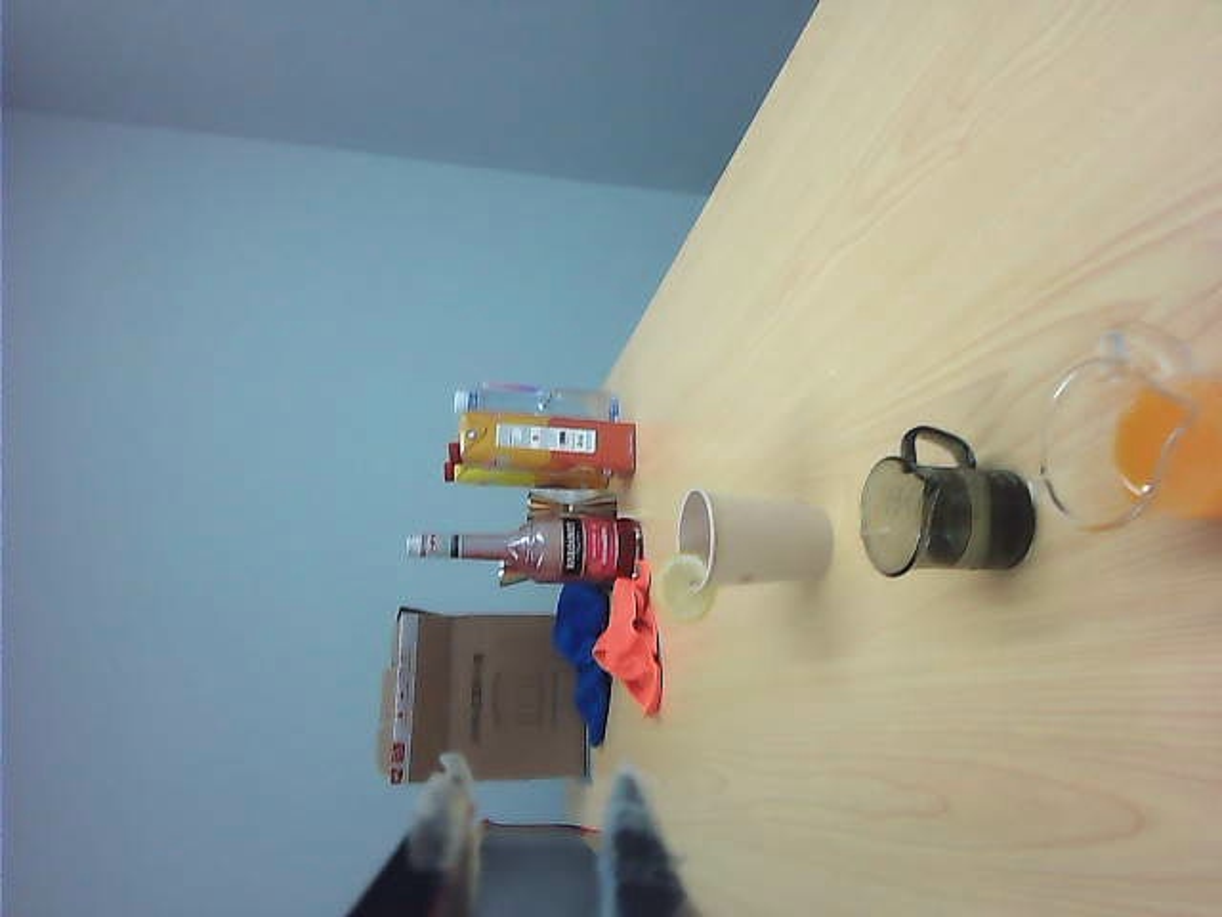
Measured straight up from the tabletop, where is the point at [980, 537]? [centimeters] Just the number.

2.7

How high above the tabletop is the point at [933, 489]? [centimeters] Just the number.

4.7

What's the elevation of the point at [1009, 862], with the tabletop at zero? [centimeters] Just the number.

0.0

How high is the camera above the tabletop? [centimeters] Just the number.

28.7

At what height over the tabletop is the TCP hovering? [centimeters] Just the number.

27.1

